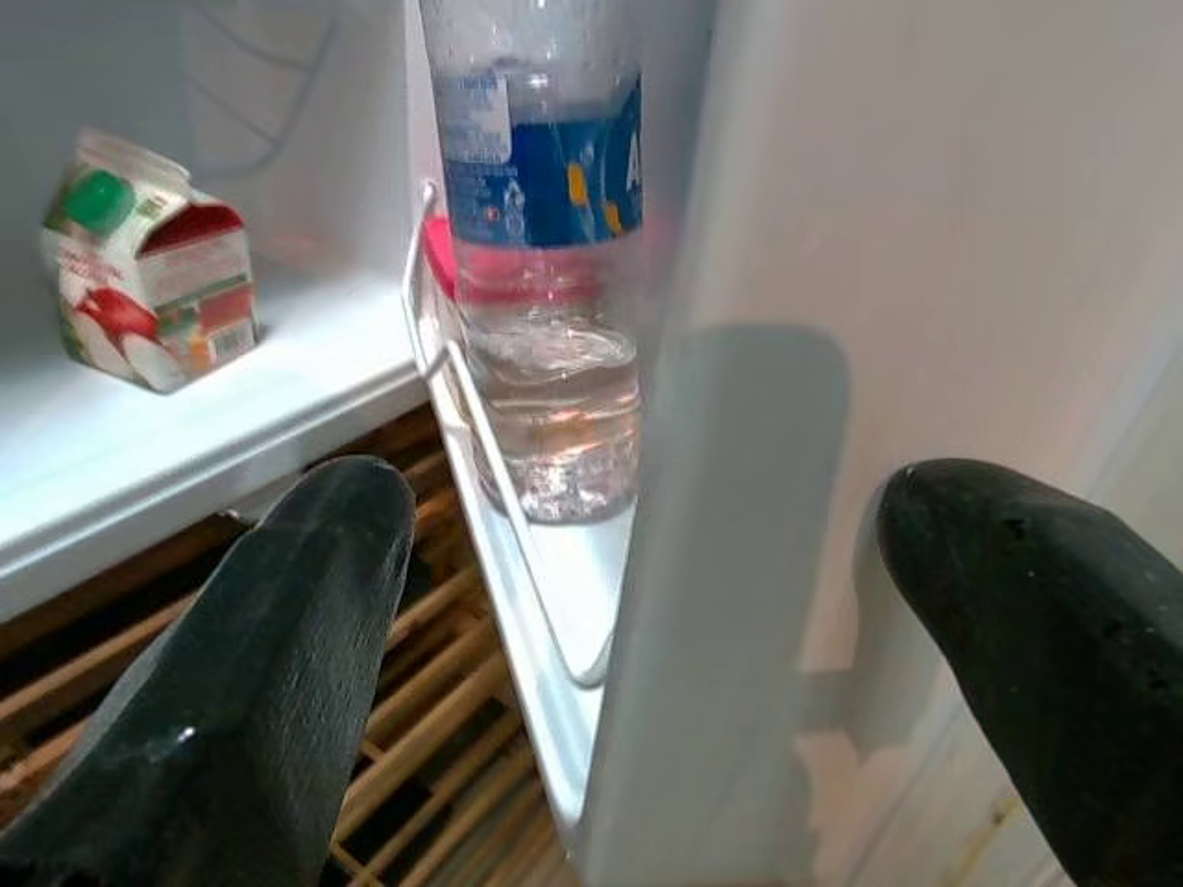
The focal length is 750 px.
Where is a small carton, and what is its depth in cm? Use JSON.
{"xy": [150, 263], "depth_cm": 35.9}
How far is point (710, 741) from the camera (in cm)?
12.4
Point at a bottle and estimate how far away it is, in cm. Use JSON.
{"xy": [536, 78], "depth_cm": 20.2}
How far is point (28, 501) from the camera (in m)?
0.326
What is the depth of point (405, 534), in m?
0.099
